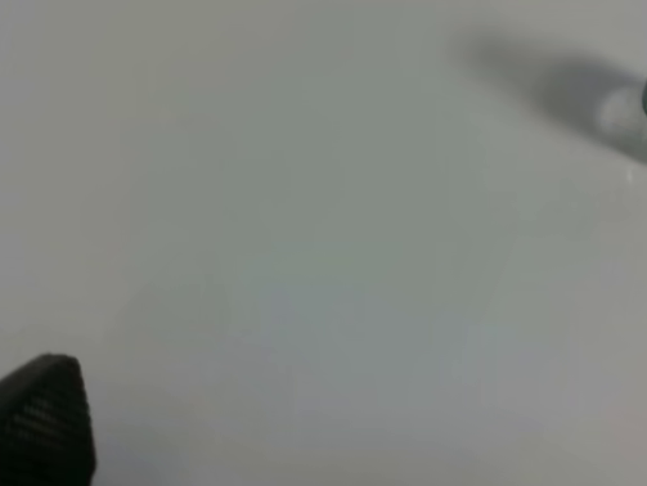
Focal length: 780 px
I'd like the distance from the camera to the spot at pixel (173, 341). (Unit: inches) approximately 14.4 in
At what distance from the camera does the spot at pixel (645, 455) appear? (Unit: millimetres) approximately 327 mm
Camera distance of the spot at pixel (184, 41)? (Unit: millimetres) approximately 490 mm
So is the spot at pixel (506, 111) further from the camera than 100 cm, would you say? no
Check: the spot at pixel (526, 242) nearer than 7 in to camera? no
